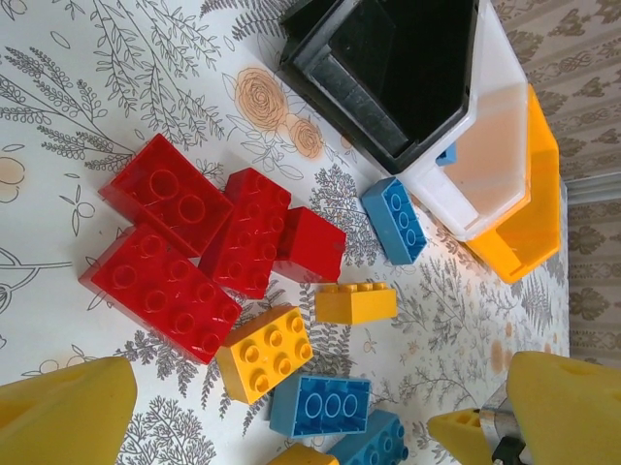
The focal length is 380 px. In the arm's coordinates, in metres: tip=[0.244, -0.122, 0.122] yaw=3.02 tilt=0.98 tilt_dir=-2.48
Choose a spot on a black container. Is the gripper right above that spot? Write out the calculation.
Black container: pixel (382, 68)
Where the gripper would land: (142, 341)
Offset right in the picture ≈ 0.191 m
Offset up in the picture ≈ 0.218 m
Picture right, in the arm's axes = (cos(yaw), sin(yaw)) = (cos(3.02), sin(3.02)) = (-0.993, 0.121)
Picture up, in the arm's axes = (-sin(yaw), cos(yaw)) = (-0.121, -0.993)
Move = offset right × picture right + offset up × picture up = 0.191 × (-0.993, 0.121) + 0.218 × (-0.121, -0.993) = (-0.216, -0.193) m
Target = tip + move = (0.244, -0.122) + (-0.216, -0.193) = (0.028, -0.315) m
Distance to move = √((-0.216)² + (-0.193)²) = 0.290 m
Lined up (within 0.02 m)? 0.290 ≥ 0.02, so no
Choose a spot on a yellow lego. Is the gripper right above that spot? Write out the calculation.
Yellow lego: pixel (264, 351)
Where the gripper would land: (142, 341)
Offset right in the picture ≈ 0.054 m
Offset up in the picture ≈ -0.008 m
Picture right, in the arm's axes = (cos(yaw), sin(yaw)) = (cos(3.02), sin(3.02)) = (-0.993, 0.121)
Picture up, in the arm's axes = (-sin(yaw), cos(yaw)) = (-0.121, -0.993)
Move = offset right × picture right + offset up × picture up = 0.054 × (-0.993, 0.121) + (-0.008) × (-0.121, -0.993) = (-0.053, 0.014) m
Target = tip + move = (0.244, -0.122) + (-0.053, 0.014) = (0.191, -0.108) m
Distance to move = √((-0.053)² + 0.014²) = 0.055 m
Lined up (within 0.02 m)? 0.055 ≥ 0.02, so no
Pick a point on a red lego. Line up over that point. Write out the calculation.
Red lego: pixel (160, 191)
Where the gripper would land: (142, 341)
Offset right in the picture ≈ -0.004 m
Offset up in the picture ≈ 0.064 m
Picture right, in the arm's axes = (cos(yaw), sin(yaw)) = (cos(3.02), sin(3.02)) = (-0.993, 0.121)
Picture up, in the arm's axes = (-sin(yaw), cos(yaw)) = (-0.121, -0.993)
Move = offset right × picture right + offset up × picture up = -0.004 × (-0.993, 0.121) + 0.064 × (-0.121, -0.993) = (-0.004, -0.064) m
Target = tip + move = (0.244, -0.122) + (-0.004, -0.064) = (0.240, -0.186) m
Distance to move = √((-0.004)² + (-0.064)²) = 0.064 m
Already lined up (within 0.02 m)? 0.064 ≥ 0.02, so no
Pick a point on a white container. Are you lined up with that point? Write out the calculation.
White container: pixel (481, 169)
Where the gripper would land: (142, 341)
Offset right in the picture ≈ 0.298 m
Offset up in the picture ≈ 0.140 m
Picture right, in the arm's axes = (cos(yaw), sin(yaw)) = (cos(3.02), sin(3.02)) = (-0.993, 0.121)
Picture up, in the arm's axes = (-sin(yaw), cos(yaw)) = (-0.121, -0.993)
Move = offset right × picture right + offset up × picture up = 0.298 × (-0.993, 0.121) + 0.140 × (-0.121, -0.993) = (-0.313, -0.103) m
Target = tip + move = (0.244, -0.122) + (-0.313, -0.103) = (-0.069, -0.225) m
Distance to move = √((-0.313)² + (-0.103)²) = 0.330 m
Lined up (within 0.02 m)? 0.330 ≥ 0.02, so no
